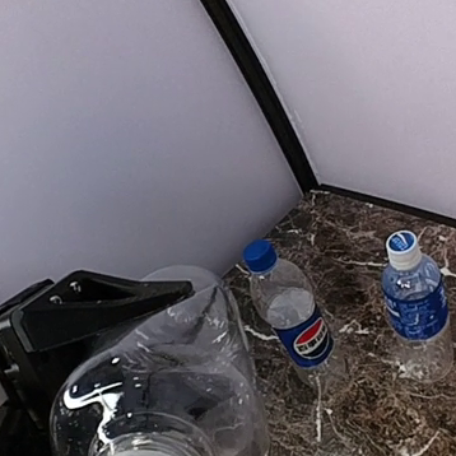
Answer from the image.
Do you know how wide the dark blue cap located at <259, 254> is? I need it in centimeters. 2.9
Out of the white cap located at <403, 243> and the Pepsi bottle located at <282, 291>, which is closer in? white cap
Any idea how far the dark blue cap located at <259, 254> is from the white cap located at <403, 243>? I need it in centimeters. 13.6
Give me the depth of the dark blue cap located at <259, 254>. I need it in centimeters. 41.3
